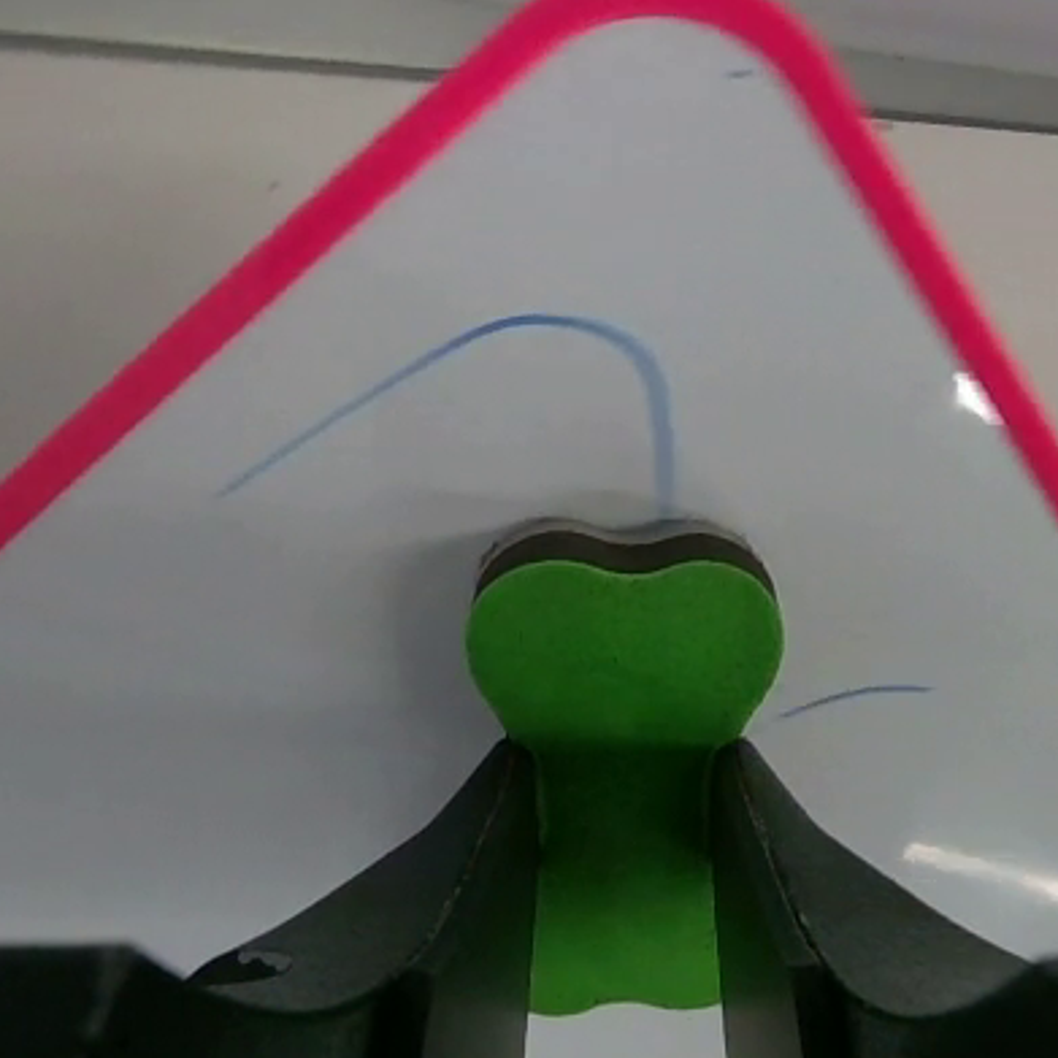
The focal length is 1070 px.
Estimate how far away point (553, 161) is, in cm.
12.8
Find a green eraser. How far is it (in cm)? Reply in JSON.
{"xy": [623, 648], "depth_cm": 13.4}
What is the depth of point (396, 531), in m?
0.147
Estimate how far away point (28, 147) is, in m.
0.243
